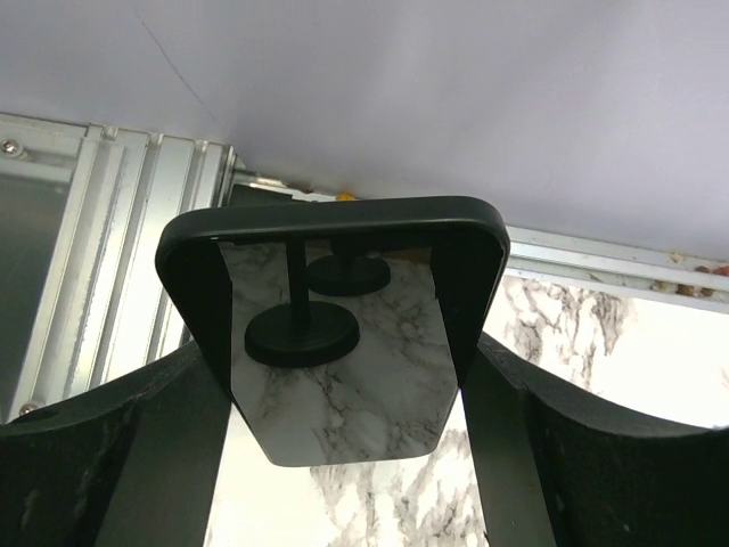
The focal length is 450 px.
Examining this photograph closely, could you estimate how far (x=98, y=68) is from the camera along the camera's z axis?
21.6 centimetres

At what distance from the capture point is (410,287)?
0.320 feet

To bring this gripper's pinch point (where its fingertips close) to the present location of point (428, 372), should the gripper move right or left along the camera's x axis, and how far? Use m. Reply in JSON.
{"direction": "right", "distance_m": 0.024}

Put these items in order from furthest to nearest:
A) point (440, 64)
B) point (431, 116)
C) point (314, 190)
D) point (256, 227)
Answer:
point (314, 190), point (431, 116), point (440, 64), point (256, 227)

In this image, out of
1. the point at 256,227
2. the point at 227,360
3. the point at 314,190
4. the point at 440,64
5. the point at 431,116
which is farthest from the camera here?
the point at 314,190

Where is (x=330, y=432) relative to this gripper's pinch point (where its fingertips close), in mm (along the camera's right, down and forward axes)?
(-8, 39, 20)

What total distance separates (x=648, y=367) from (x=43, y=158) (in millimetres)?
409

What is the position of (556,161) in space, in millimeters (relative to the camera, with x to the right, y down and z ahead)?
(95, -59, 223)

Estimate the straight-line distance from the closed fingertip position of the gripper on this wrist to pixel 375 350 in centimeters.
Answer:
3.1

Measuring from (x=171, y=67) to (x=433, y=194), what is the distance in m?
0.17

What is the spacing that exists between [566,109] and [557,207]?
0.10m

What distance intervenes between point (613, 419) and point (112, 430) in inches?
3.25

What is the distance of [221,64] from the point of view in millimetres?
195

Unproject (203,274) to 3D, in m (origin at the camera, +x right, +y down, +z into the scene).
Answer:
(-0.033, -0.001, 0.089)

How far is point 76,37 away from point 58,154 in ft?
0.38

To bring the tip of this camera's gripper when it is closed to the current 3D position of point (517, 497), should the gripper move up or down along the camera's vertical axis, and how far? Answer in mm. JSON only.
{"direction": "down", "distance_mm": 25}

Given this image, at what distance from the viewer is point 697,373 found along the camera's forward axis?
11.21 inches

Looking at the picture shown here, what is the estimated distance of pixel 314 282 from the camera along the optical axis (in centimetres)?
9.4

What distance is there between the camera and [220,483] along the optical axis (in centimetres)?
25.8

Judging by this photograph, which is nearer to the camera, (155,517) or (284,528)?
(155,517)

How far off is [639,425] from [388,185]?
241 mm

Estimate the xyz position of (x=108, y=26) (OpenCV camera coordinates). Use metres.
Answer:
(-0.107, -0.104, 0.182)

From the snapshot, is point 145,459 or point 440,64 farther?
point 440,64

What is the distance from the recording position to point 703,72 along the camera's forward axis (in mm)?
150

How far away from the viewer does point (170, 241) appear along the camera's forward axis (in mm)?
82

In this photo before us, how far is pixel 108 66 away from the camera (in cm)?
21.3

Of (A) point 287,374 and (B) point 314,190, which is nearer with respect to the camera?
(A) point 287,374
